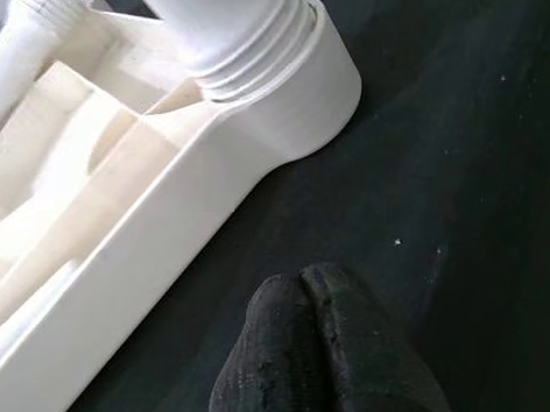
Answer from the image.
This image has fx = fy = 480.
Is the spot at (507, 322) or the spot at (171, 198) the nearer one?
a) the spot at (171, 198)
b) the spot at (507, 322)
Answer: b) the spot at (507, 322)
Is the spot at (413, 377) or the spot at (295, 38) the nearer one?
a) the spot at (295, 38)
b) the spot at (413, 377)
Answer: b) the spot at (413, 377)
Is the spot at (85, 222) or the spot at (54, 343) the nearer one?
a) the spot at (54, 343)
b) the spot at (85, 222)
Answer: a) the spot at (54, 343)
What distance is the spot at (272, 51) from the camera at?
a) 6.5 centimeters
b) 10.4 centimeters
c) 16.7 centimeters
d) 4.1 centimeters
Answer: c) 16.7 centimeters
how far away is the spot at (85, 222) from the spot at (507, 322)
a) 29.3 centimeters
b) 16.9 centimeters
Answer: b) 16.9 centimeters
